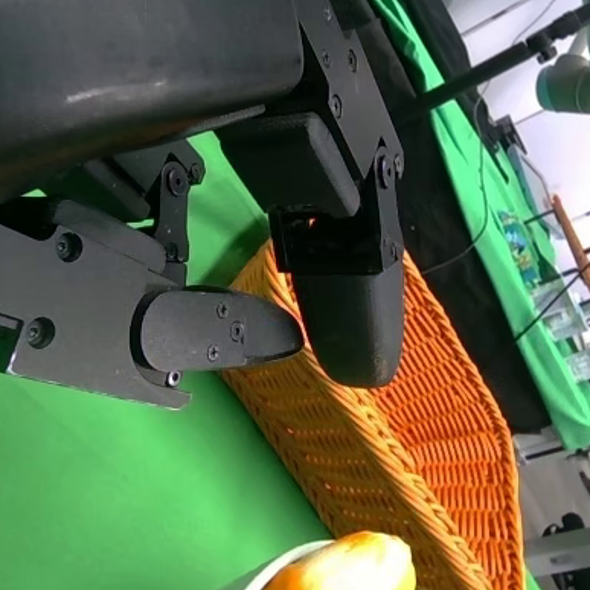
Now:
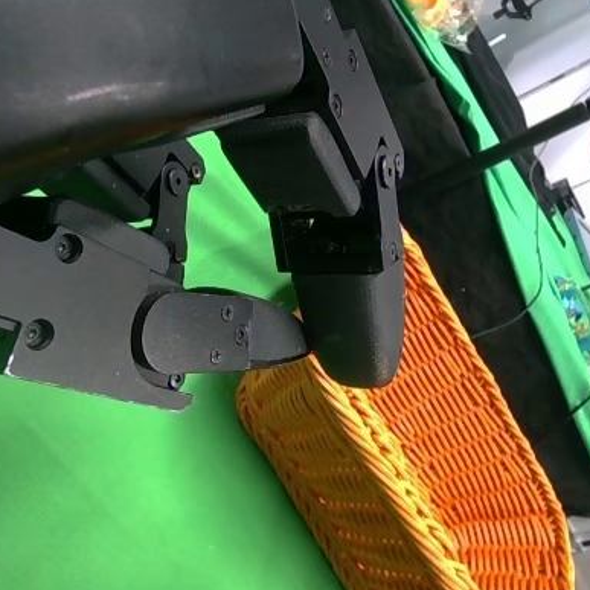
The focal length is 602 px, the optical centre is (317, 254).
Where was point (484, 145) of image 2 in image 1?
[429, 85]
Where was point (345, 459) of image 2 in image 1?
[310, 391]
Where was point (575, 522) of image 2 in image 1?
[519, 439]
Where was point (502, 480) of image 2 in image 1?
[453, 403]
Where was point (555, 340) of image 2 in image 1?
[500, 273]
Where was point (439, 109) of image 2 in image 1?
[385, 50]
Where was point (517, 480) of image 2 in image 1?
[466, 402]
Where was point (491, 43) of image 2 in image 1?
out of view
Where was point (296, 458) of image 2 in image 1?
[264, 392]
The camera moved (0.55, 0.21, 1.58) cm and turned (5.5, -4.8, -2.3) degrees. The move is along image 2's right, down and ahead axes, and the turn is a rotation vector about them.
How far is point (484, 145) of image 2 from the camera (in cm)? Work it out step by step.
Match in image 1: (429, 85)
Lens distortion: small
Corrected for the turn = (429, 85) rotated by (-5.5, 4.8, 2.3) degrees = (485, 149)
Disparity in y = 149 − 145 = 4 px, too small to triangulate
Depth by eye ≈ 84.9 cm
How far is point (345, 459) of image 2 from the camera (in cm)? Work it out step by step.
Match in image 1: (310, 391)
Lens distortion: small
Corrected for the turn = (310, 391) rotated by (-5.5, 4.8, 2.3) degrees = (354, 454)
Disparity in x = 354 − 345 = 9 px, too small to triangulate
Depth by eye ≈ 29.1 cm
